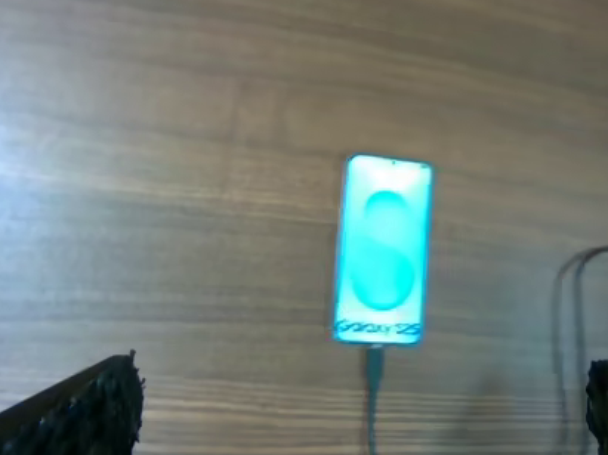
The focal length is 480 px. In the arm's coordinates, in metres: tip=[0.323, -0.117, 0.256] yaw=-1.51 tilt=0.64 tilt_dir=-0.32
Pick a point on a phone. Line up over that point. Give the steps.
Phone: at (388, 183)
Spot straight below the gripper: (273, 304)
Error right in the picture ≈ 0.085 m
Error up in the picture ≈ 0.096 m
Picture right, in the arm's axes = (cos(yaw), sin(yaw)) = (cos(-1.51), sin(-1.51)) = (0.061, -0.998)
Picture up, in the arm's axes = (-sin(yaw), cos(yaw)) = (0.998, 0.061)
Move = error right * picture right + error up * picture up = 0.085 * (0.061, -0.998) + 0.096 * (0.998, 0.061) = (0.101, -0.079) m
Target = tip + move = (0.323, -0.117) + (0.101, -0.079) = (0.424, -0.196) m
Distance to move = sqrt(0.101^2 + (-0.079)^2) = 0.128 m
Lined up before moving (within 0.02 m)? 0.128 >= 0.02, so no
